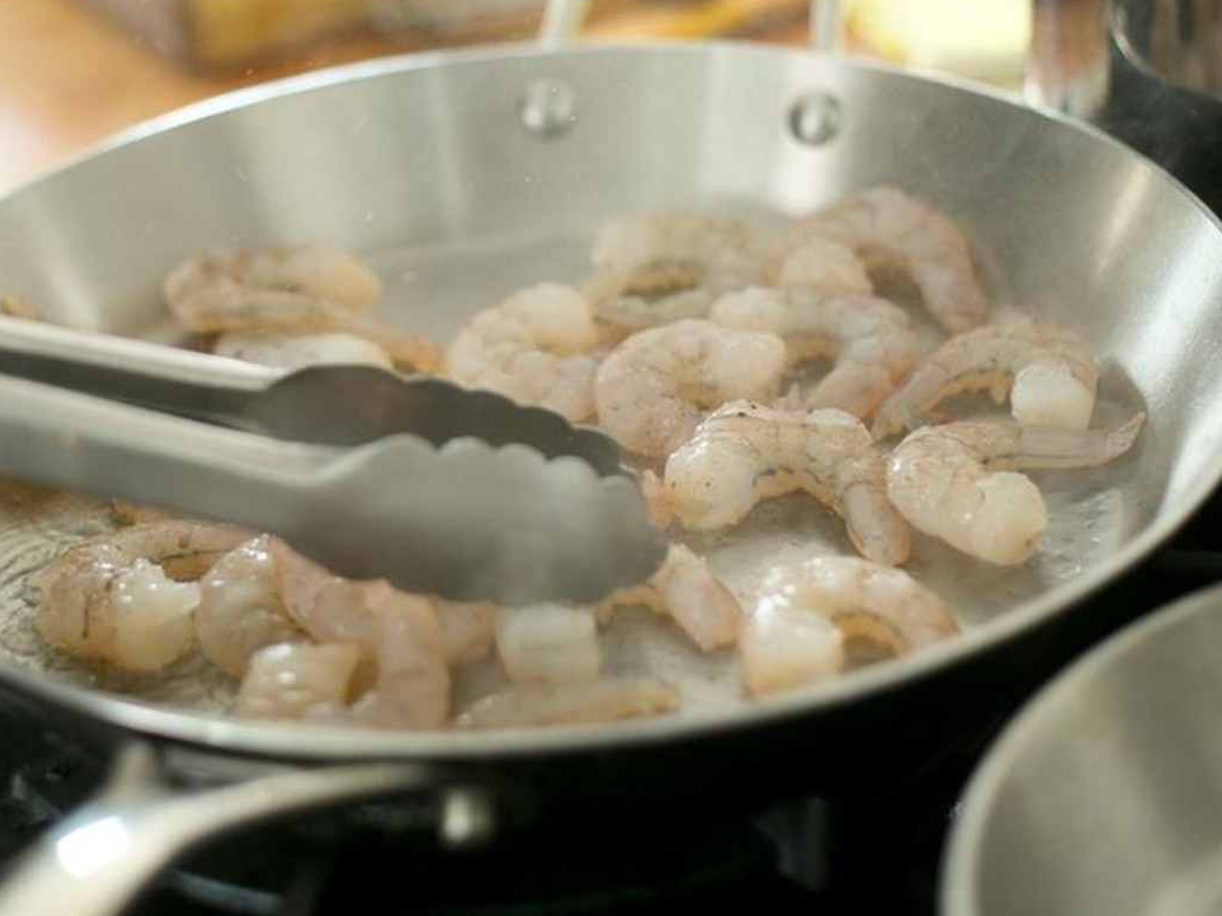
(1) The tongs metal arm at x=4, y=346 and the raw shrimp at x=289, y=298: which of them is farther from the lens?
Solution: the raw shrimp
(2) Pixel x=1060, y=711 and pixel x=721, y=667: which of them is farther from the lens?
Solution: pixel x=721, y=667
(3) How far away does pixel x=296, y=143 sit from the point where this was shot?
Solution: about 83cm
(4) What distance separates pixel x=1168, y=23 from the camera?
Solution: about 72cm
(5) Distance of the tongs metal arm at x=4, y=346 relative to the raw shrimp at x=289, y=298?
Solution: about 16cm
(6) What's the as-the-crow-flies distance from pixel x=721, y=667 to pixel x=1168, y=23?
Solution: about 19cm
